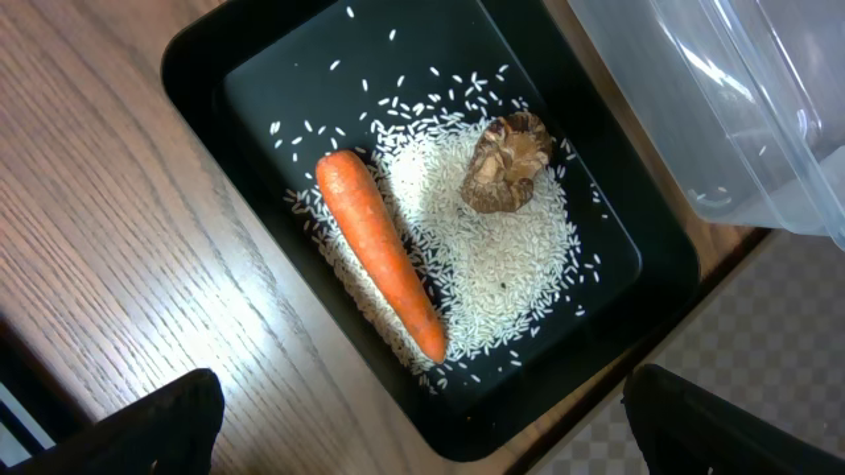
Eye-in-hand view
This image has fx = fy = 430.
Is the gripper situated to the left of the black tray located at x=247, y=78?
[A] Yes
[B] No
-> [B]
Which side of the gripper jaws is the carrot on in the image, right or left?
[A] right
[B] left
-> [B]
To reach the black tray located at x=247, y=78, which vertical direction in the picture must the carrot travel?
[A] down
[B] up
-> [B]
